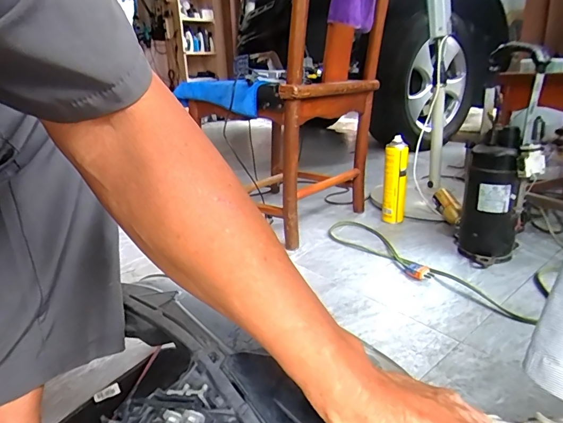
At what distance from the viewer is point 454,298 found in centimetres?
79.9

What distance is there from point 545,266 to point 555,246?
0.308 feet

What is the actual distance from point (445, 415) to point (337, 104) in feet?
2.863

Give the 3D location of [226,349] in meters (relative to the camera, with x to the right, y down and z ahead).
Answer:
(-0.051, 0.128, 0.364)

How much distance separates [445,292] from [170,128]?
73.9 centimetres

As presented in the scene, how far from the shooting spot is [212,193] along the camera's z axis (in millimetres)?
256

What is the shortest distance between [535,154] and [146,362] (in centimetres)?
87.0

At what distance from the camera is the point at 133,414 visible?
309mm

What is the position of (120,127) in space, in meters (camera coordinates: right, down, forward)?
(-0.101, -0.053, 0.247)

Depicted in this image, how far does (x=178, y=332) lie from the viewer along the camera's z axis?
38.4 cm

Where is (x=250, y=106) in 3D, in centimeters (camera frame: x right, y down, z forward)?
(-7.7, -26.0, 97.2)

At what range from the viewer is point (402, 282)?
34.61 inches

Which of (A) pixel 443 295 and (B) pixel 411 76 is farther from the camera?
(B) pixel 411 76

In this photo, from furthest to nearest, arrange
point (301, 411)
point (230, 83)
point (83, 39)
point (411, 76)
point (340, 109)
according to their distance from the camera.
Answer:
point (411, 76) → point (340, 109) → point (230, 83) → point (301, 411) → point (83, 39)

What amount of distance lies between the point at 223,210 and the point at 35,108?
0.124 m

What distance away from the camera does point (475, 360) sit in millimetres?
631

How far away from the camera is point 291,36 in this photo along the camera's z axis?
2.869ft

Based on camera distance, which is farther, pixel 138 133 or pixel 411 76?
pixel 411 76

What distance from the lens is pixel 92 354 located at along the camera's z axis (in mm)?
404

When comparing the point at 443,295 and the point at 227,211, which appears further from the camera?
the point at 443,295

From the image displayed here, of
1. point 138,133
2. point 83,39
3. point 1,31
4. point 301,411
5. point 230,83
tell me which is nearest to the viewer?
point 1,31

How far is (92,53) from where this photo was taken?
21.9 cm

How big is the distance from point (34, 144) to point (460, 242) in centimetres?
94.5
